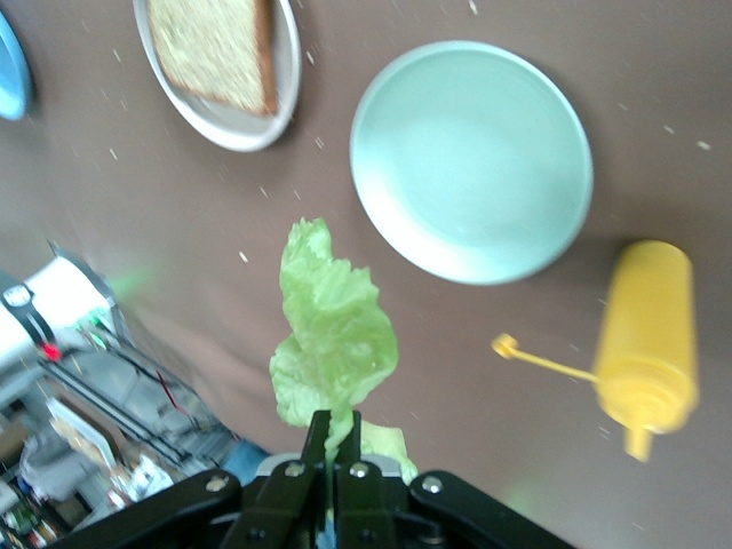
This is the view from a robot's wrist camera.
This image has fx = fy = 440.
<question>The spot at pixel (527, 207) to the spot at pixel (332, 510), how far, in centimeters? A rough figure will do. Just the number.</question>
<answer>31</answer>
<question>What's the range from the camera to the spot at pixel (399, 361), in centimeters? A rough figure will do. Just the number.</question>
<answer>56</answer>
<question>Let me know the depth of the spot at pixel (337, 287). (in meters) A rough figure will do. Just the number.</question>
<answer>0.15</answer>
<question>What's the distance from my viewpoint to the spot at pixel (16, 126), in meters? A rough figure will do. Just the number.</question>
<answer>0.74</answer>
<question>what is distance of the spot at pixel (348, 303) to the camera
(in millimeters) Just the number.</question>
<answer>146</answer>
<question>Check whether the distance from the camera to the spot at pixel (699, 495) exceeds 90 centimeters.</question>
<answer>no</answer>
